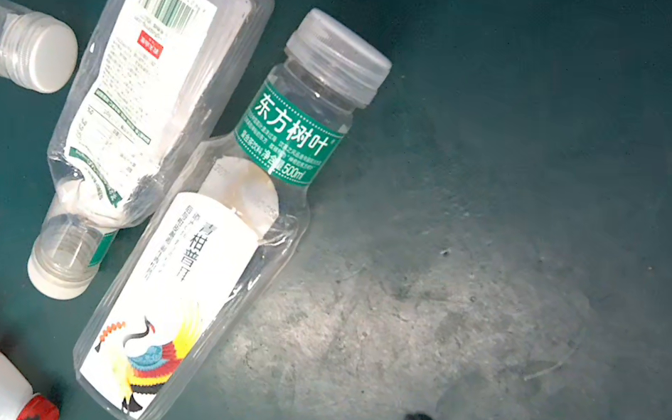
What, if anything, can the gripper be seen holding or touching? The gripper isn't seen holding or touching anything.
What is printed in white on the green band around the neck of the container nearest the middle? Chinese characters and 500ml
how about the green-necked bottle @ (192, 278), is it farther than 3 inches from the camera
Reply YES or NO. YES
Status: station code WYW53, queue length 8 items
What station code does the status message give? WYW53
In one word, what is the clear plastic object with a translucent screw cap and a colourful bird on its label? Bottle
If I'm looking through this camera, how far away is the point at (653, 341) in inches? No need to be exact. 9 inches
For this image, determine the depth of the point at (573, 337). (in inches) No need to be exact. 9 inches
